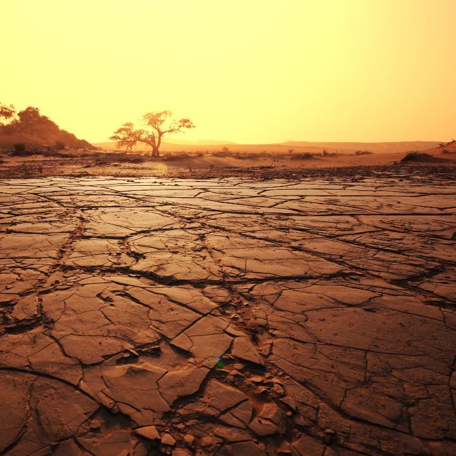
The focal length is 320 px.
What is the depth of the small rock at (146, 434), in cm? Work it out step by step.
Edge pixels: (136, 433), (158, 430)
Physical size ≈ 7.3 cm
Size in the image = √((158 - 136)² + (433 - 430)²) = 22 px
Distance = focal length × physical size / size in the image = 320 × 7.3 / 22 = 106.2 cm
